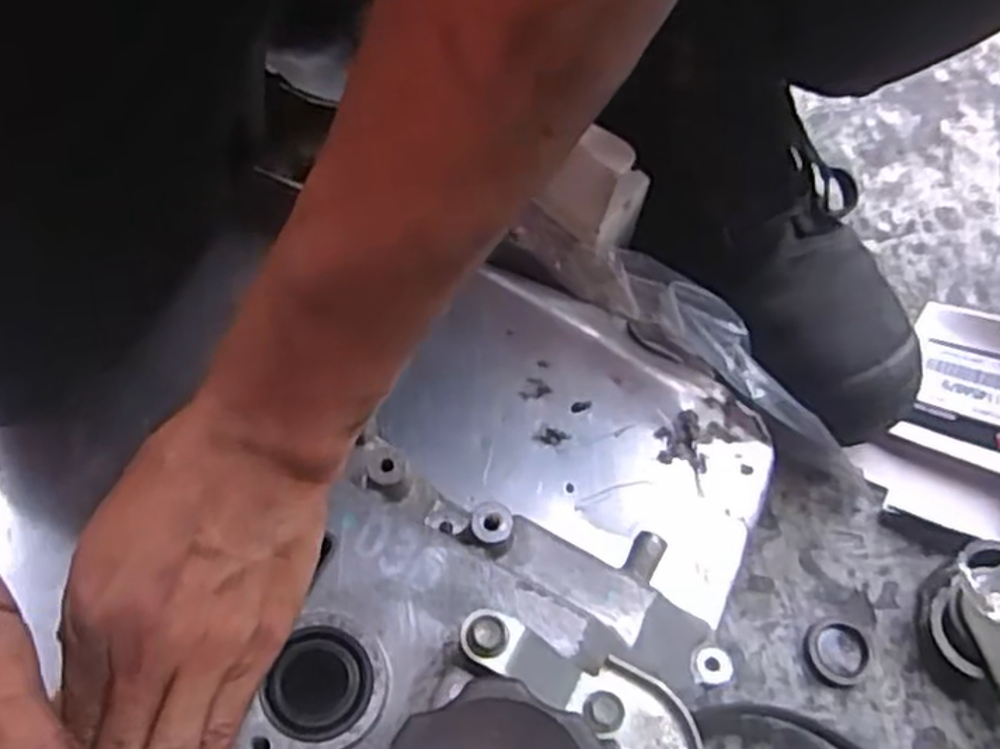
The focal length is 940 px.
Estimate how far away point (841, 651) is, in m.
0.467
